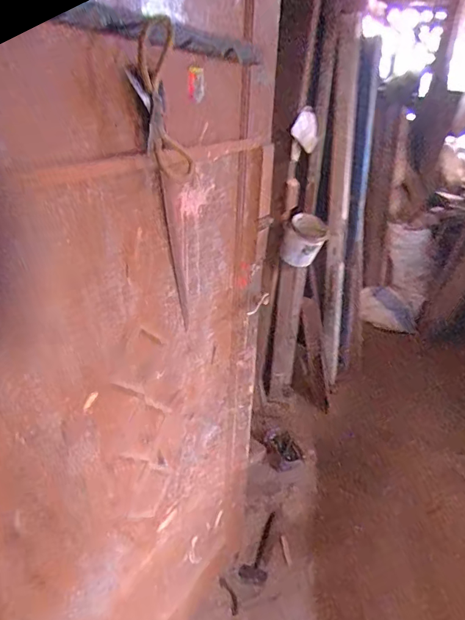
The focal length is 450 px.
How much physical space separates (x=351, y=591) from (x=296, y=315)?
3.970ft

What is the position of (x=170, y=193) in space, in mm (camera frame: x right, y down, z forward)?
(-96, -182, 695)

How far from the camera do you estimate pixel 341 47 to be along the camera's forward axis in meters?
1.562

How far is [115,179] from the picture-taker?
600mm

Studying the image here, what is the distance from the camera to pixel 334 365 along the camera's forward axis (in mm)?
2335

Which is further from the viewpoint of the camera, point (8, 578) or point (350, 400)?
point (350, 400)

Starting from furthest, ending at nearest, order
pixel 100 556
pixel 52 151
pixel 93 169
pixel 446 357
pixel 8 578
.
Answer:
pixel 446 357, pixel 100 556, pixel 8 578, pixel 93 169, pixel 52 151

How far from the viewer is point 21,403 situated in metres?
0.573

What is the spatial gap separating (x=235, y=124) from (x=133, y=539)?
2.707 ft

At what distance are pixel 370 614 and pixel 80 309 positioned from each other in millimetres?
1422

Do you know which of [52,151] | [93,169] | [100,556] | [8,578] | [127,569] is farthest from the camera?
[127,569]

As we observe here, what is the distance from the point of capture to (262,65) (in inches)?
28.04

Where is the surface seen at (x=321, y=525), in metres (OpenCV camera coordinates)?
(0.338, 0.822, 1.705)

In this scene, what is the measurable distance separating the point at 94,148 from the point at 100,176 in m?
0.036

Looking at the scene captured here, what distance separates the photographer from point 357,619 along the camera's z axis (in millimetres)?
1410

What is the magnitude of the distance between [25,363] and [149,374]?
0.263 metres

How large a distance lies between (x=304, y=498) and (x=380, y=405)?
22.99 inches

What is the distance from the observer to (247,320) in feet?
3.338

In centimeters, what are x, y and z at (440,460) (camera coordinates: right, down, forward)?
(84.6, 61.0, 181.6)

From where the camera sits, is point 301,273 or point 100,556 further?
point 301,273

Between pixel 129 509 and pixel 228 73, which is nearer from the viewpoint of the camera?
pixel 228 73

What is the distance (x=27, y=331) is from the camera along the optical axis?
0.521 meters

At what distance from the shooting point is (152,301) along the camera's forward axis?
2.498ft
